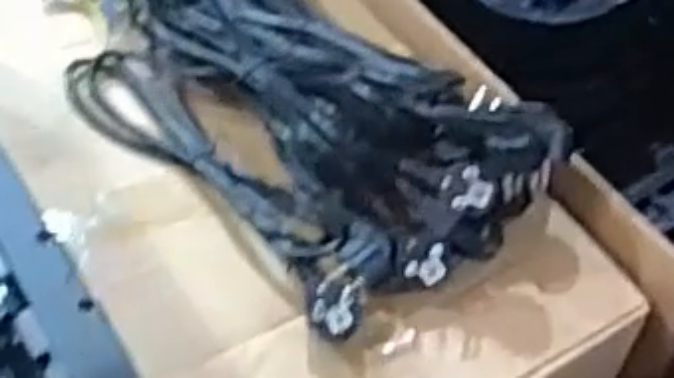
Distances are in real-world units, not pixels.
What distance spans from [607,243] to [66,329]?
0.376 metres

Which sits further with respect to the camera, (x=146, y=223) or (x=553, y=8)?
(x=553, y=8)

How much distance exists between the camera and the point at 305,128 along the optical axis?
2.504 feet

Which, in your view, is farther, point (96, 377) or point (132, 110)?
point (132, 110)

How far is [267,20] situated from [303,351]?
0.805 ft

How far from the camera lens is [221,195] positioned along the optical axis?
0.786m

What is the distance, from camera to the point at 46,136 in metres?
0.770

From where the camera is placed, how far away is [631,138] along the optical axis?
951 mm

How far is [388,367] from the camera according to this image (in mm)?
721

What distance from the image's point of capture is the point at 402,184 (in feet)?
2.479

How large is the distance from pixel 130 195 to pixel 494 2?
323 millimetres

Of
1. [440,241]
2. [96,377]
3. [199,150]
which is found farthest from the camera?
[199,150]

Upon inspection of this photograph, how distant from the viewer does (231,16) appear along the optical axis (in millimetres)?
814

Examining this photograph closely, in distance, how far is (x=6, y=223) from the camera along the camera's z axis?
1.956ft

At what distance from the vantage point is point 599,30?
93.8 cm

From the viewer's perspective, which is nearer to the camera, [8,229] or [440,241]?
[8,229]

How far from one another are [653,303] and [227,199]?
291mm

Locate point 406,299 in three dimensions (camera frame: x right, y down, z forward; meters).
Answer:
(0.045, 0.072, 0.741)

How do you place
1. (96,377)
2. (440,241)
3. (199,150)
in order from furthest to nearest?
1. (199,150)
2. (440,241)
3. (96,377)

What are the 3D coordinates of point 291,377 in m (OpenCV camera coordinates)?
(-0.028, 0.116, 0.701)

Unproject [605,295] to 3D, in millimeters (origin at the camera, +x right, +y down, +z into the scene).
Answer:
(172, 68, 737)

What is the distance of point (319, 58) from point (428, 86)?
0.251 feet

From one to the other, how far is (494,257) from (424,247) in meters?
0.049
